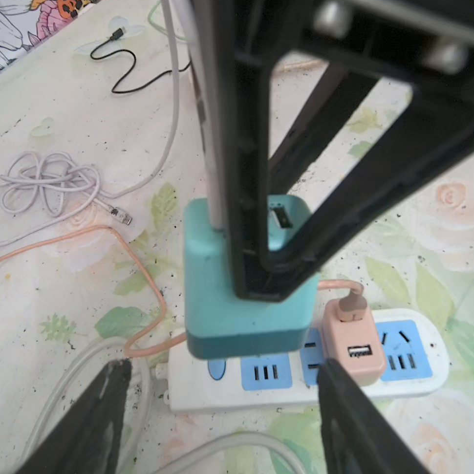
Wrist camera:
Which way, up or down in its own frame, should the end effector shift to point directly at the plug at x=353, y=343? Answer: Down
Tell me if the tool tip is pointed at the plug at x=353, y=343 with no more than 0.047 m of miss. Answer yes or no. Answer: No
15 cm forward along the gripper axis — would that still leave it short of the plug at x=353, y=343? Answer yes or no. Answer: No
